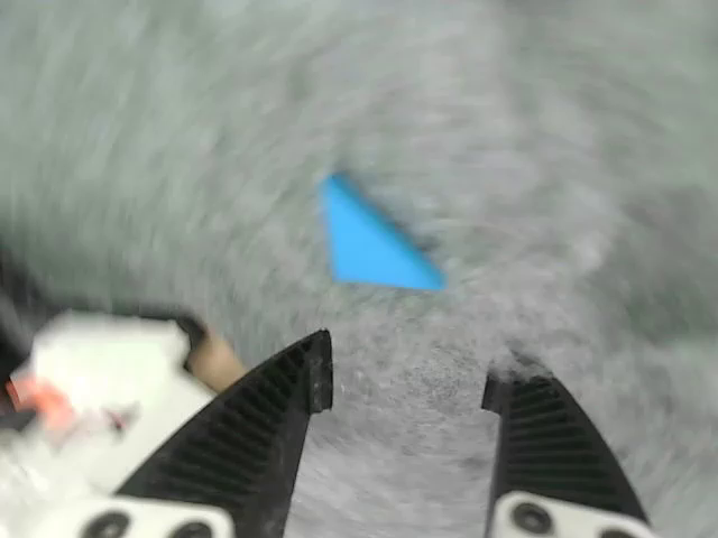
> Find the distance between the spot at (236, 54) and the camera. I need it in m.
0.136 metres
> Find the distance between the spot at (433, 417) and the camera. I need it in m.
0.207 metres
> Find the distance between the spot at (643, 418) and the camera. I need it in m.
0.191 metres
